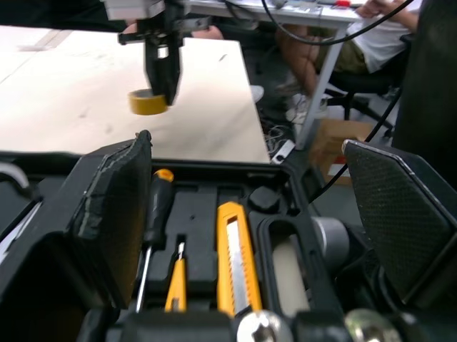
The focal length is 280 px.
Edge to edge, the yellow tape roll near (x=145, y=103) spans 0.04 m.
Looking through the camera, the yellow tape roll near (x=145, y=103) is about 0.32 m away.
The estimated depth of the tool case from the camera is 0.06 m.
